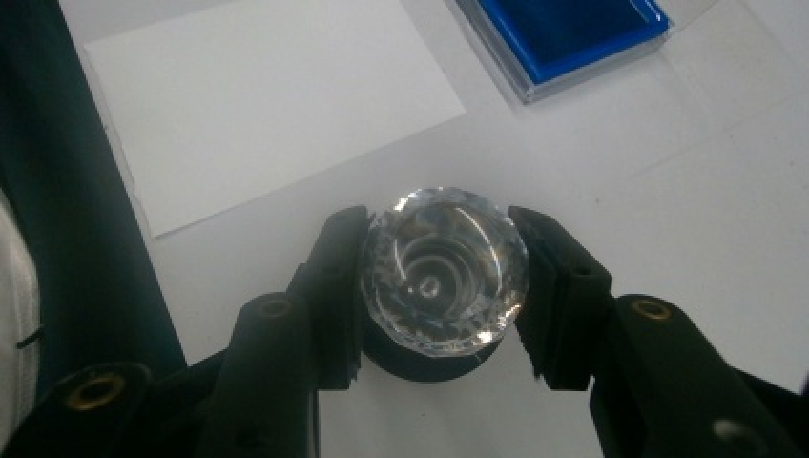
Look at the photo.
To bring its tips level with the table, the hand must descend 6.4 cm.
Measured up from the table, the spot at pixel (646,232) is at 0.0 cm.
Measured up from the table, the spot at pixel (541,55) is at 1.5 cm.
